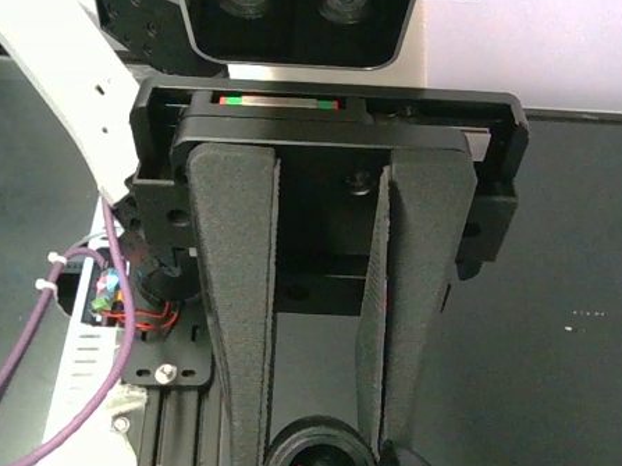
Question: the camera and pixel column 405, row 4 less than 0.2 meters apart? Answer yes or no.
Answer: Yes

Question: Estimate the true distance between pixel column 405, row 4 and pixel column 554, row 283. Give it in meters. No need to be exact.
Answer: 0.53

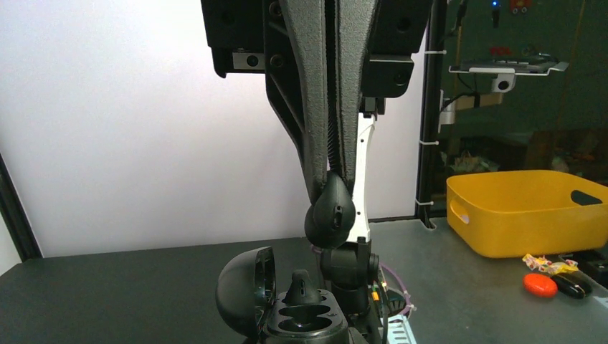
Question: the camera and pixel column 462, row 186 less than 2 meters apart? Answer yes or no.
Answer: Yes

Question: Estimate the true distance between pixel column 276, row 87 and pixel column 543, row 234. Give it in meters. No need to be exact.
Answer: 0.70

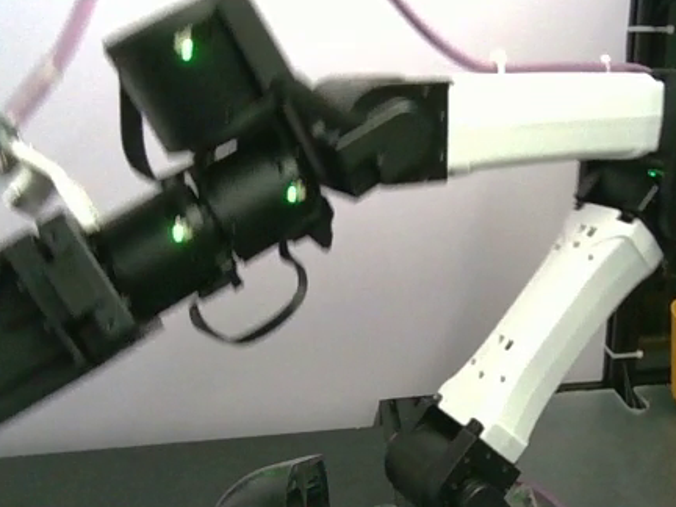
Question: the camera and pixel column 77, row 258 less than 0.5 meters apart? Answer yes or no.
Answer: Yes

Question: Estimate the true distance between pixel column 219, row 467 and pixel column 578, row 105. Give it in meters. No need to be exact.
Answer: 0.51

